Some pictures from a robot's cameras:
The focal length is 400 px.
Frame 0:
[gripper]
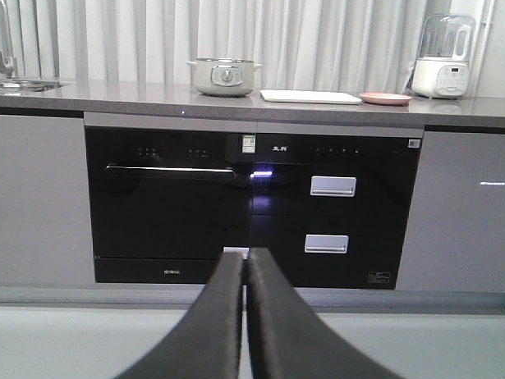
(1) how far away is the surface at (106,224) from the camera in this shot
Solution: approx. 1.45 m
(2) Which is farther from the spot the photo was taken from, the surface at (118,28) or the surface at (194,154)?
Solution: the surface at (118,28)
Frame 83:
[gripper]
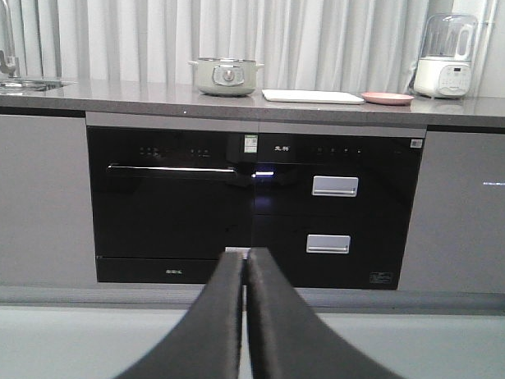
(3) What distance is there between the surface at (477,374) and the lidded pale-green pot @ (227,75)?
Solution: approx. 1.34 m
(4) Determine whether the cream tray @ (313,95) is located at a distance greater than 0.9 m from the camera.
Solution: yes
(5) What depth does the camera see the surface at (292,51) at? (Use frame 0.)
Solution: approx. 1.95 m
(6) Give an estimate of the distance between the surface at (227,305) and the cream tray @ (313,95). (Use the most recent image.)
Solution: approx. 1.66 m
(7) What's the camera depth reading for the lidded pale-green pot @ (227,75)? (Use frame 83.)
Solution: approx. 1.51 m
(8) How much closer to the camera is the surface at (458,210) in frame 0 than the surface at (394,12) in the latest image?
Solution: 0.35 m
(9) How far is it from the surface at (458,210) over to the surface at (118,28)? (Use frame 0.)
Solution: approx. 1.64 m
